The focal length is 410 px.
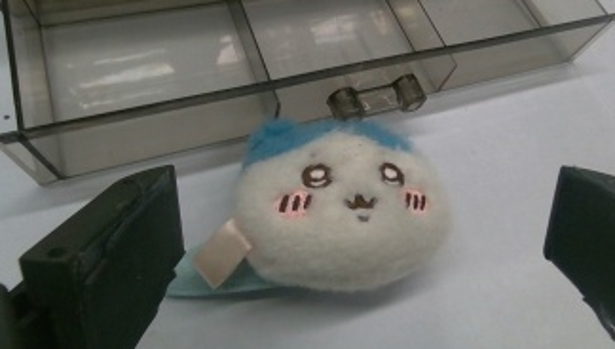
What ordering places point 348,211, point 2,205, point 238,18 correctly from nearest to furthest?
1. point 348,211
2. point 2,205
3. point 238,18

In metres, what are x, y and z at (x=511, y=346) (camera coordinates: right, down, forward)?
(0.065, 0.055, 0.129)

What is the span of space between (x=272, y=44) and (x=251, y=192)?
0.277 feet

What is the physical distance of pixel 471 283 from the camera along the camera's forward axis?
5.39 inches

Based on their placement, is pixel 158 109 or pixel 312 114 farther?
pixel 312 114

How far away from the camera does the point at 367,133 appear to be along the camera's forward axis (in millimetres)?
123

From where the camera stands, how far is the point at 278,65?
16.9 centimetres

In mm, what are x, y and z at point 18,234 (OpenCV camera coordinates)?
(-88, 18, 127)

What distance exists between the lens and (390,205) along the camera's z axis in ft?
0.363

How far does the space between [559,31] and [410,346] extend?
5.23 inches

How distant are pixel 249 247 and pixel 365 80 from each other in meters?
0.070

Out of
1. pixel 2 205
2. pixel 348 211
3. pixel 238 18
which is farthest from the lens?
pixel 238 18

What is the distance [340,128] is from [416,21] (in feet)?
0.275

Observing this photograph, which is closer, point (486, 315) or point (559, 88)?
point (486, 315)

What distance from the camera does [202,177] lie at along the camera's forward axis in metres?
0.143

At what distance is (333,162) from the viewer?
0.114m

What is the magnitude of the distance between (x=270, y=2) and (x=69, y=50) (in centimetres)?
8.3

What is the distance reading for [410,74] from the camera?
0.149 metres

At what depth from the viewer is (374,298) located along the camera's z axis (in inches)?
5.14

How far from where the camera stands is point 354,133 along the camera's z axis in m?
0.122

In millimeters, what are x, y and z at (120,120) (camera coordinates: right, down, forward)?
(-52, -15, 115)

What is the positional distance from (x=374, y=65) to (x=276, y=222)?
6.4 cm

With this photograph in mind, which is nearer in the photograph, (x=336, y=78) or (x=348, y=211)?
(x=348, y=211)
